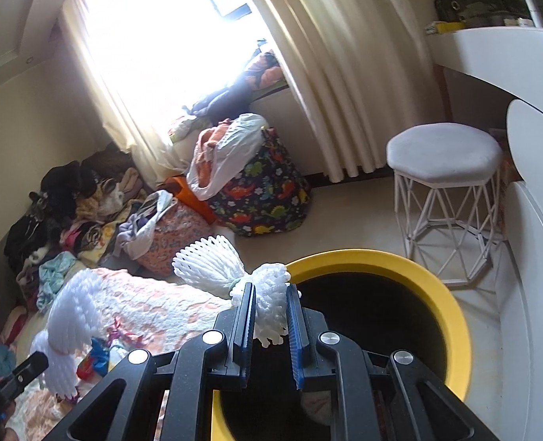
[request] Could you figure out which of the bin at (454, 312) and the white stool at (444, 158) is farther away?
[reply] The white stool
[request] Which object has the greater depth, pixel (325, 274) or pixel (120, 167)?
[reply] Pixel (120, 167)
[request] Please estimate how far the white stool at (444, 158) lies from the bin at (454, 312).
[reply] Around 18 inches
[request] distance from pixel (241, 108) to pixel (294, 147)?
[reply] Around 15 inches
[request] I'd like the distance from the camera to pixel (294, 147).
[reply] Around 52 inches
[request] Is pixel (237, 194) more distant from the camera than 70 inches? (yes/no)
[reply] No
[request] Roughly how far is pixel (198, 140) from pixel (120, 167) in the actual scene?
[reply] Around 37 inches
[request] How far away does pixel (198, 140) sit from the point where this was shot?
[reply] Around 46 inches
